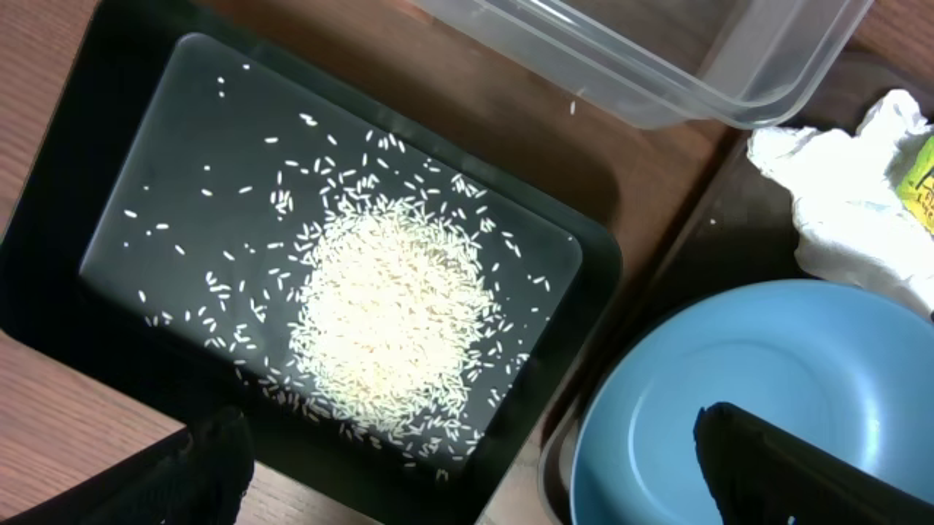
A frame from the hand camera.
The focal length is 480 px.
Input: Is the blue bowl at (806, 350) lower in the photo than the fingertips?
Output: No.
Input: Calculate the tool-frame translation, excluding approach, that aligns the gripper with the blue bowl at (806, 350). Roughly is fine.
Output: It's 18 centimetres to the right and 8 centimetres down in the gripper's frame.
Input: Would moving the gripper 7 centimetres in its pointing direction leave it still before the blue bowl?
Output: yes
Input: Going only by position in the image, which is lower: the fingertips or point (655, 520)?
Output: In the image, point (655, 520) appears lower than the fingertips.
